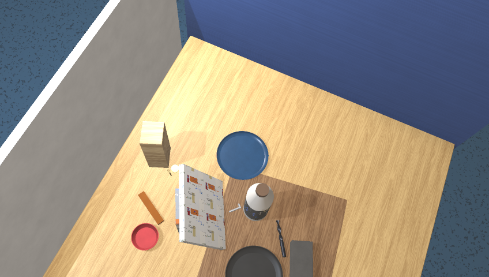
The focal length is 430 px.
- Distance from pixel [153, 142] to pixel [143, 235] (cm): 24.8
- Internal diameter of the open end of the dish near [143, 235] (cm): 6.4
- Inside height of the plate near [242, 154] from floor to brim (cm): 0.8
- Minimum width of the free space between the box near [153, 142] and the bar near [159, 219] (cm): 6.9
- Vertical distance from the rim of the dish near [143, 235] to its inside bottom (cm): 1.6
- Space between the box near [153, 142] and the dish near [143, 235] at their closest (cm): 15.4
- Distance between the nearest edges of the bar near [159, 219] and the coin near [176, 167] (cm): 9.0
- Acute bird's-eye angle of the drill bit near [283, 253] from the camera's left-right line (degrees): 81
